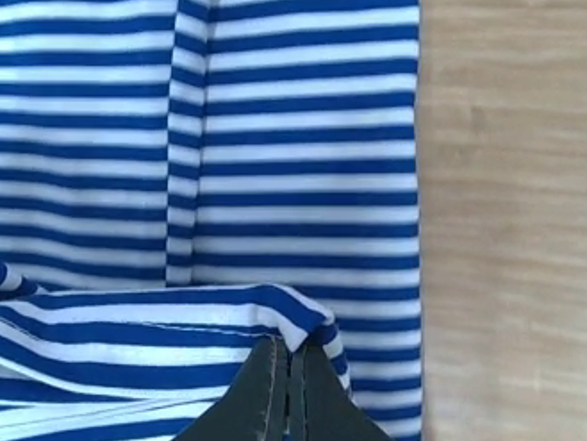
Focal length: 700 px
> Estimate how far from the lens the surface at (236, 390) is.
approximately 11 cm
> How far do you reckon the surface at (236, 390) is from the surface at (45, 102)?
approximately 17 cm
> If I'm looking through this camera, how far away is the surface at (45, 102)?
approximately 24 cm
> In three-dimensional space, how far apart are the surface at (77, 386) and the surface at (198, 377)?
approximately 3 cm
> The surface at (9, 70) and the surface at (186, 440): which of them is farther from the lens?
the surface at (9, 70)
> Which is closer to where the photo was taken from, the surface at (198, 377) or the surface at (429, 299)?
the surface at (198, 377)
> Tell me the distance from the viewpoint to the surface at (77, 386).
approximately 16 cm
